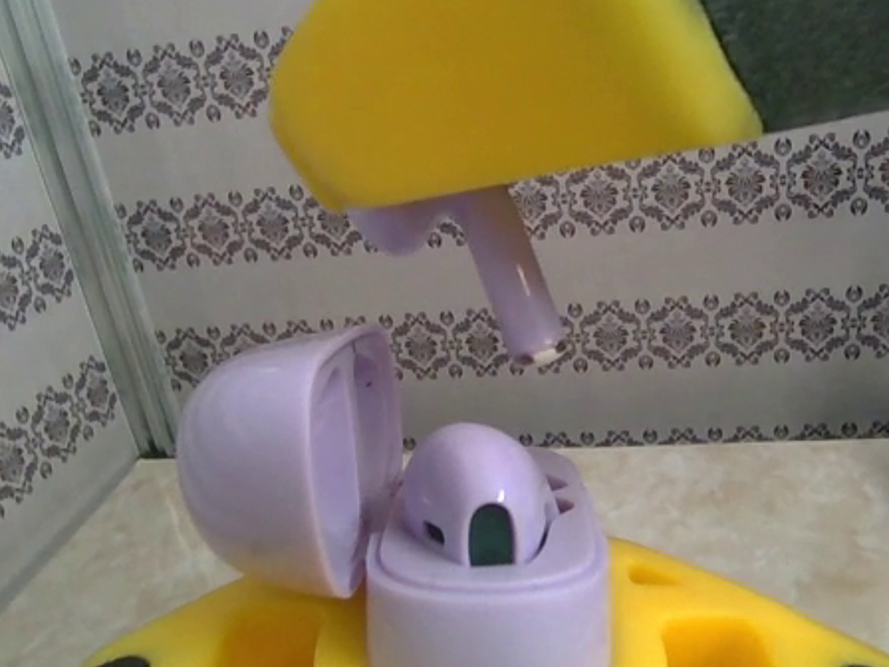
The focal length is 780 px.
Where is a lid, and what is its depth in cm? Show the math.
Location: (272, 455)
Endpoints: (289, 340), (289, 586)
Apparent size = 586 - 340 = 246 px
True size ≈ 2.1 cm
Distance from the camera = focal length · true size / apparent size = 780 · 2.1 / 246 = 6.7 cm
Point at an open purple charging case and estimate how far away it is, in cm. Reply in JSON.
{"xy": [491, 616], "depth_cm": 5.5}
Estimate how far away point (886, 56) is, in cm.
6.1
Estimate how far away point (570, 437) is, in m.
0.754
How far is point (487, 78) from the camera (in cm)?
6.3
